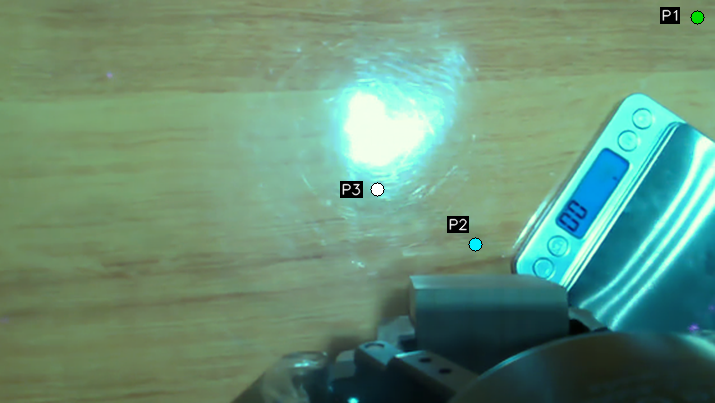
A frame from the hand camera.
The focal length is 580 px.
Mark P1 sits 0.280 m from the camera.
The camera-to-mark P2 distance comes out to 0.283 m.
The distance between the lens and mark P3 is 0.286 m.
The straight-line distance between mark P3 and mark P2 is 0.055 m.
